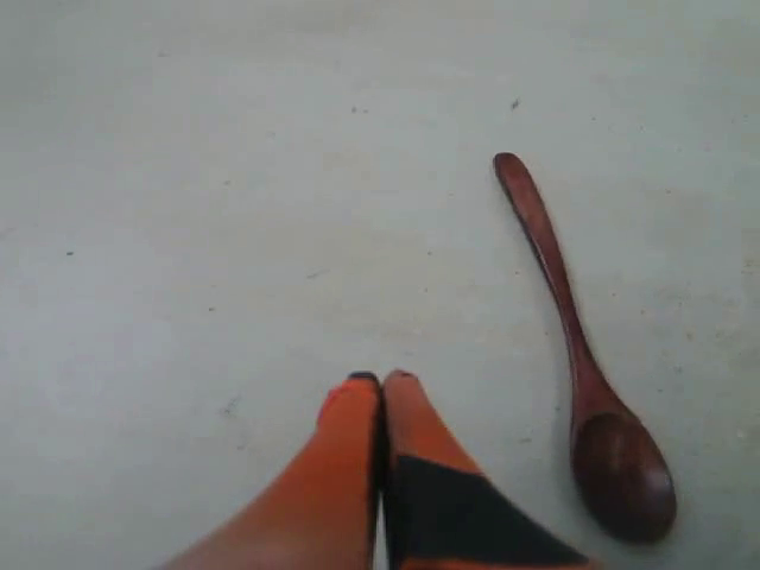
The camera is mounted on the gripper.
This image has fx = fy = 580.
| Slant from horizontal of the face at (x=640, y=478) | 12 degrees |
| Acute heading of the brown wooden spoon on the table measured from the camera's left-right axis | 71 degrees |
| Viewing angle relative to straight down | 17 degrees |
